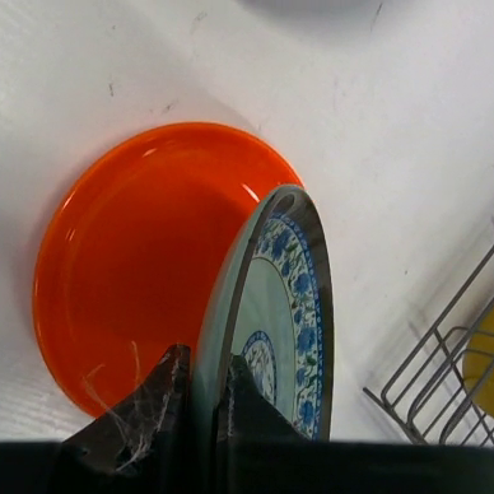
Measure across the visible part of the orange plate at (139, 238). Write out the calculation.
Real size ≈ 13.5 cm
Edge pixels: (57, 383), (224, 127)
Size in the image = √((224 - 57)² + (383 - 127)²) = 306 px
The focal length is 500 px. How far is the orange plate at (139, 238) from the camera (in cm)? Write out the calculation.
Distance = focal length · real size / size in the image = 500 · 13.5 / 306 = 22.1 cm
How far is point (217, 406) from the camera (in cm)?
10.3
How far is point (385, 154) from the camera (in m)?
0.300
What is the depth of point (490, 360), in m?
0.341
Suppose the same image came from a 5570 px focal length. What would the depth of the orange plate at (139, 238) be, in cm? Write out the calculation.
Distance = focal length · real size / size in the image = 5570 · 13.5 / 306 = 245.7 cm
